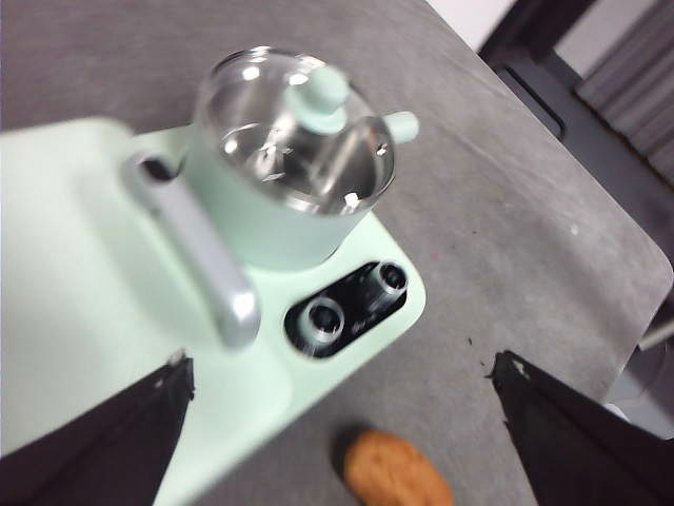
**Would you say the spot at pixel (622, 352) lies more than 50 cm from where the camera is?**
Yes.

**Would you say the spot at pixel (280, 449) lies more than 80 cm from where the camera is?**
No.

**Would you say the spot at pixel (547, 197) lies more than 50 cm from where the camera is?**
Yes.

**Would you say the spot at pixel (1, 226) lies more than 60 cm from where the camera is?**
No.

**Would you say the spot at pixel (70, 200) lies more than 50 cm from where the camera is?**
No.

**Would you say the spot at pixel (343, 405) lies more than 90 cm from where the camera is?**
No.

